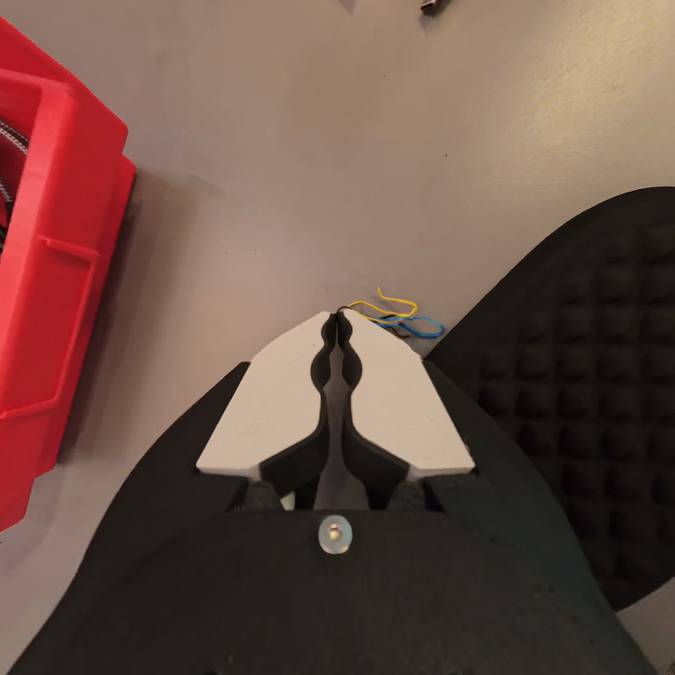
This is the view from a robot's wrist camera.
> Based on this photo, what's the distance between the surface at (596, 449) and the surface at (349, 286) in cm? Leave out the unit.
12.7
> Has the surface at (415, 456) got more than 4 centimeters of space between it and the camera? True or false?
true
> Depth of the surface at (596, 449) from the viewer in cm? Leave out the unit.
11.6
> Compute the norm of the vector from the surface at (443, 152) to the surface at (654, 209). (in cm) Leave out the unit.
9.0
> Compute the norm of the vector from the surface at (415, 456) to the surface at (598, 185). (in cm) Leave out the unit.
15.6
> please estimate depth for the surface at (598, 185)
(in cm) Leave out the unit.
13.1
